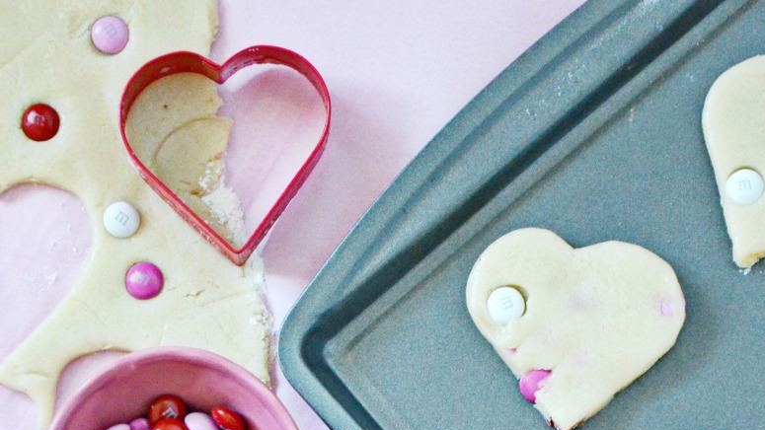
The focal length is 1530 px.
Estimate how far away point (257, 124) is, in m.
0.538
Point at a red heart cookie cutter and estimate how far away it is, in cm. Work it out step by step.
Position in the image: (221, 78)
Endpoints: (208, 60), (245, 261)
Apparent size = √((245 − 208)² + (261 − 60)²) = 204 px
Actual size ≈ 7.0 cm
Distance from the camera = focal length × actual size / apparent size = 1530 × 7.0 / 204 = 52.5 cm
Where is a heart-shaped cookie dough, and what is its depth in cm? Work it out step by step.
Position in the image: (573, 319)
Endpoints: (466, 288), (673, 344)
Apparent size = √((673 − 466)² + (344 − 288)²) = 214 px
Actual size ≈ 7.0 cm
Distance from the camera = focal length × actual size / apparent size = 1530 × 7.0 / 214 = 50.0 cm
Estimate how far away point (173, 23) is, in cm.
53.2
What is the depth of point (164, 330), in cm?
51.7
